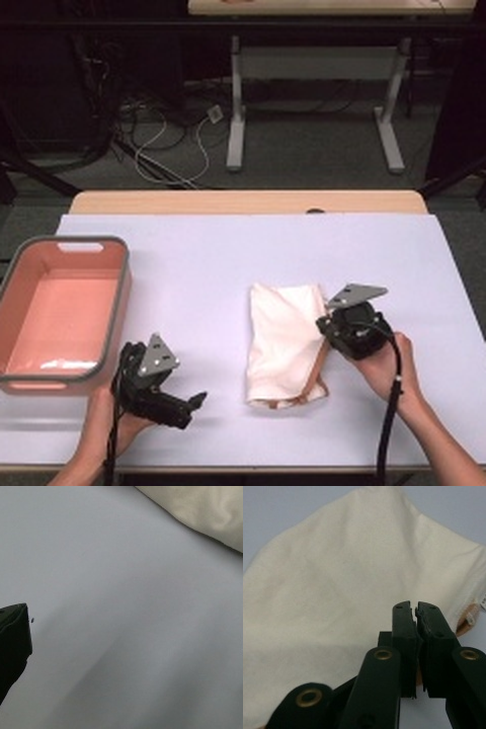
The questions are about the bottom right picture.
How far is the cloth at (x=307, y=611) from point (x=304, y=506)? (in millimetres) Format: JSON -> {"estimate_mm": 104}
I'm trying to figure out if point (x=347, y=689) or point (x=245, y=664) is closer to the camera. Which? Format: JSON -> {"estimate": "point (x=347, y=689)"}
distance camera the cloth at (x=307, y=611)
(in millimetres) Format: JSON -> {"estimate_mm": 156}
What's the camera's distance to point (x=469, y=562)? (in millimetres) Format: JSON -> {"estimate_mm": 170}
